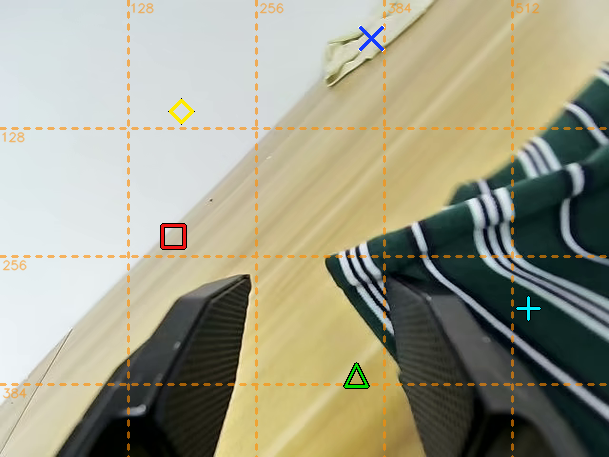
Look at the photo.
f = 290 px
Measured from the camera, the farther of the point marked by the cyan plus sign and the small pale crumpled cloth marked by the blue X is the small pale crumpled cloth marked by the blue X.
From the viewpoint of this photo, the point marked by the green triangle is 12.6 cm away.
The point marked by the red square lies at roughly 57.3 cm from the camera.
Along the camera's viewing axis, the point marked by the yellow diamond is 52.8 cm out.
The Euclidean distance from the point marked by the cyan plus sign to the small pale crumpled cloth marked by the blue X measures 55.0 cm.
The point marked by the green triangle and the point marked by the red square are 53.9 cm apart.
